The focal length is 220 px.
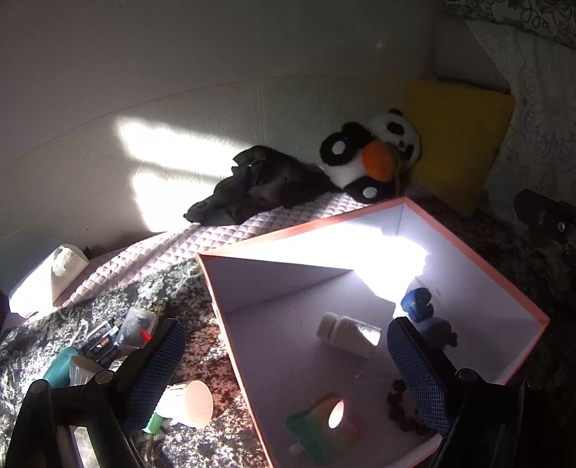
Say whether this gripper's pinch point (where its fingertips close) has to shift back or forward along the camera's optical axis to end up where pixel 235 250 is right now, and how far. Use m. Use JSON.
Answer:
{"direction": "forward", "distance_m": 0.187}

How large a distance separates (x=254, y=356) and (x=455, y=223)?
0.526m

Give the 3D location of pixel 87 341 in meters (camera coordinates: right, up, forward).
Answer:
(-0.339, -0.170, 0.323)

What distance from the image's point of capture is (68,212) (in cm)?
49.5

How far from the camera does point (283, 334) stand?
34.5 centimetres

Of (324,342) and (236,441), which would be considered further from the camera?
(324,342)

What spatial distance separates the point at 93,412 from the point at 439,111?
0.832 metres

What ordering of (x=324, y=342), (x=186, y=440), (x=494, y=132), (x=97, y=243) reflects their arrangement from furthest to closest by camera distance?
(x=97, y=243), (x=494, y=132), (x=324, y=342), (x=186, y=440)

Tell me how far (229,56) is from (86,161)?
0.414m

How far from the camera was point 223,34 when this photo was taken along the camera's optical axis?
0.438 m

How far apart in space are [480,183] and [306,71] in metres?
0.525

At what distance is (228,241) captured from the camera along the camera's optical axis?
515 millimetres

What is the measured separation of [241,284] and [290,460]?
237mm

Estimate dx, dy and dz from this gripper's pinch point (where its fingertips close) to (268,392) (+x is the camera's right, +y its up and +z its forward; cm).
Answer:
(-2.2, -14.8, 14.8)

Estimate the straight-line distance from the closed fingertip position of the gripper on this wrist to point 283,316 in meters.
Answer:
0.249

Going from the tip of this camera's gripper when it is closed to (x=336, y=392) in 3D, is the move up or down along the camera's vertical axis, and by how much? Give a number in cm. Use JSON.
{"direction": "down", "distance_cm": 14.5}

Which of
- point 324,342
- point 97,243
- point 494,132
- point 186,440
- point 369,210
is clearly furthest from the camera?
point 97,243

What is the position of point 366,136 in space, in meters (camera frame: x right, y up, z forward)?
(0.187, 0.248, 0.560)

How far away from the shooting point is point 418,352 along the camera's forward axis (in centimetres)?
7.8

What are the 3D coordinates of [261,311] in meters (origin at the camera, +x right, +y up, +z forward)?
(-0.038, -0.103, 0.376)

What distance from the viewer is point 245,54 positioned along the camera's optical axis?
485 millimetres

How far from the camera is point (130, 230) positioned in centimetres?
60.5

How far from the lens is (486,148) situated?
0.479 m

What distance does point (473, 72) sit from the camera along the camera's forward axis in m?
0.486

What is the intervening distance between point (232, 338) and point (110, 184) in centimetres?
48.1

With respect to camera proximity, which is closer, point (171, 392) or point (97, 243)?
point (171, 392)
